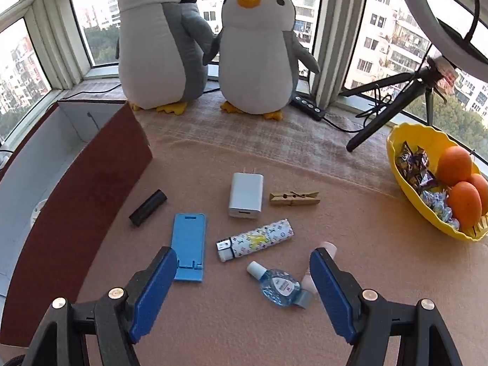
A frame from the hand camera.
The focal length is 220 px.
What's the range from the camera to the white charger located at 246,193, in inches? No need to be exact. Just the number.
9
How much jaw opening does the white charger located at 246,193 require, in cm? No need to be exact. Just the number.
4
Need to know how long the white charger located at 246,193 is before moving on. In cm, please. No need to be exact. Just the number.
5
